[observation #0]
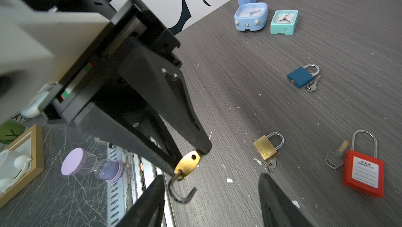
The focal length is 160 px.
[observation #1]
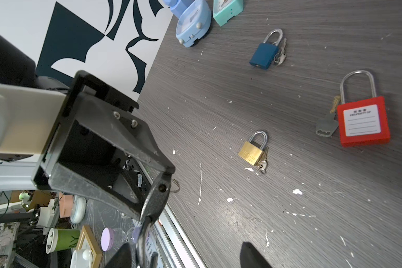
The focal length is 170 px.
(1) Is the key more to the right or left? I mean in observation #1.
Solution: right
